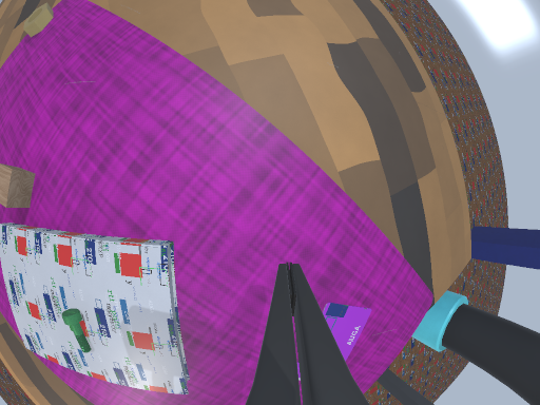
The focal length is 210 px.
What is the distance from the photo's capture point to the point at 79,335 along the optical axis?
0.079m

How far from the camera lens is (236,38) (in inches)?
5.45

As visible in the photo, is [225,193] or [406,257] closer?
[225,193]

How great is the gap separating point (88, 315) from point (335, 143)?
0.737 feet

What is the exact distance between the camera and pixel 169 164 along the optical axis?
12.5 cm

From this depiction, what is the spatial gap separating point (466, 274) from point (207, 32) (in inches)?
111.82

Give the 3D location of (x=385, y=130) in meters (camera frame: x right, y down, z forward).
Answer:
(0.109, -0.068, 0.171)

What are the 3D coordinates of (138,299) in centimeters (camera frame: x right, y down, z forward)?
(-8.0, 5.9, 10.2)

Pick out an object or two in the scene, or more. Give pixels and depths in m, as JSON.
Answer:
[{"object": "bolt", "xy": [73, 320], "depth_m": 0.077}, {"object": "book", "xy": [104, 301], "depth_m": 0.095}]

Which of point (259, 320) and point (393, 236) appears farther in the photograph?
point (393, 236)

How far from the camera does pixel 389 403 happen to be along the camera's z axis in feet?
4.305

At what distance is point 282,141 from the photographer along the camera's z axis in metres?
0.144

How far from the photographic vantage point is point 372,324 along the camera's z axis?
0.164 metres

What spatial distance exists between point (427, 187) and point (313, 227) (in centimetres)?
14.9

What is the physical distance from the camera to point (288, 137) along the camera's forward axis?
14.7 centimetres

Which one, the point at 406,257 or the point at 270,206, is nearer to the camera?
the point at 270,206

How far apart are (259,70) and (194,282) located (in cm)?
16.3

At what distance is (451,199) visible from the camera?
0.657ft
